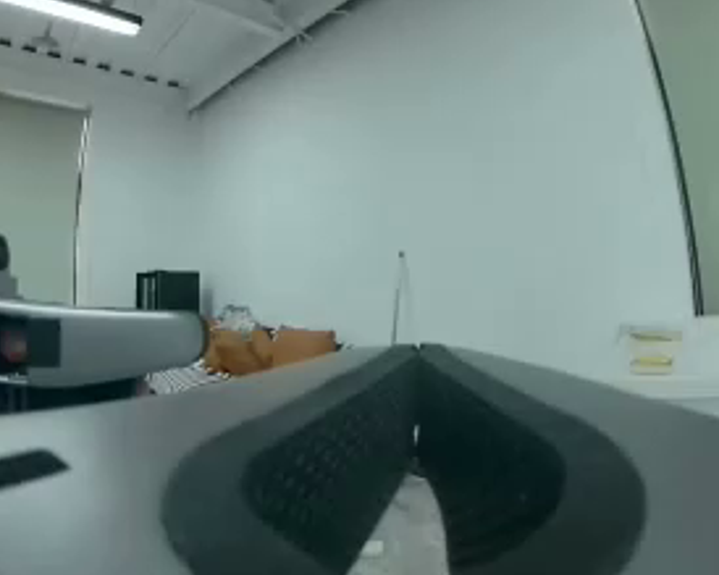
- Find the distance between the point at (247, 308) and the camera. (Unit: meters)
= 3.12
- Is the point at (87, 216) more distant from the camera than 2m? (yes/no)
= Yes.
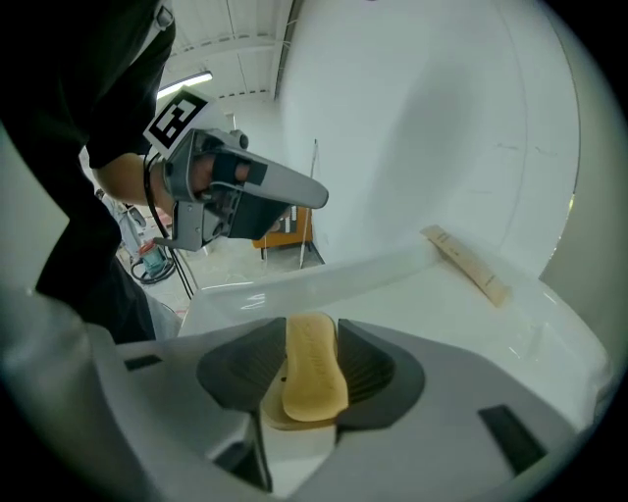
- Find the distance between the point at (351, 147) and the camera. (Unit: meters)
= 0.58
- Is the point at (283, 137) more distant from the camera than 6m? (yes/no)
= No.
